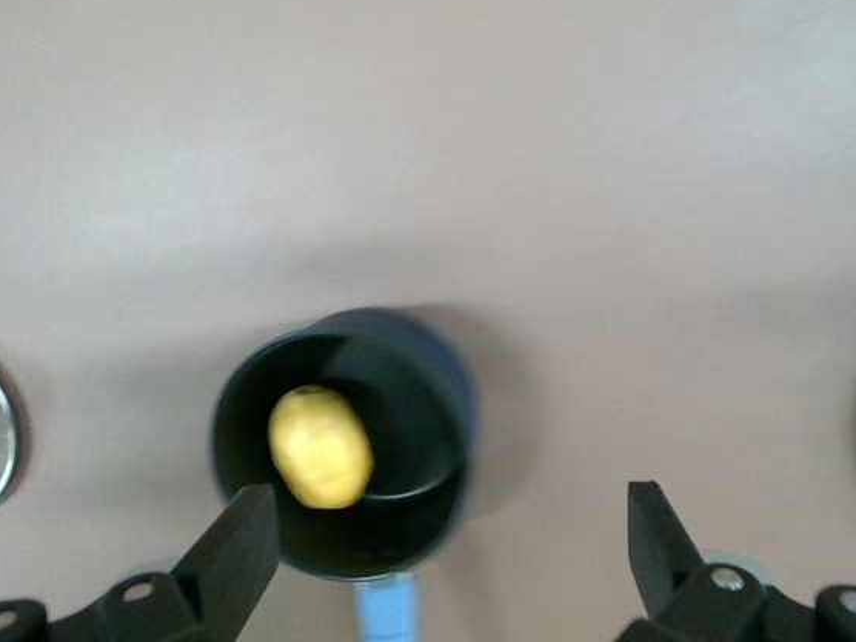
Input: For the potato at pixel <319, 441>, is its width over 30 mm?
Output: Yes
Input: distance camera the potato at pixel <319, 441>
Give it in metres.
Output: 0.406 m
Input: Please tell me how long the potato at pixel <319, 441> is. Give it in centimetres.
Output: 9.0 cm
